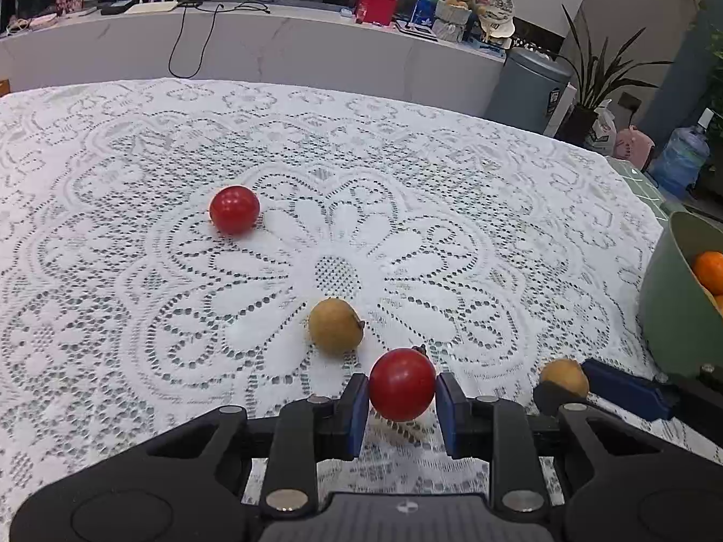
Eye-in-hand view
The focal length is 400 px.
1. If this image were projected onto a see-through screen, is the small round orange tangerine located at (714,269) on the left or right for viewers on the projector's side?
right
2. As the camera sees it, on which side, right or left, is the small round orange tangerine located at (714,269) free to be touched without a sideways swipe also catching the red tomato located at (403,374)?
right
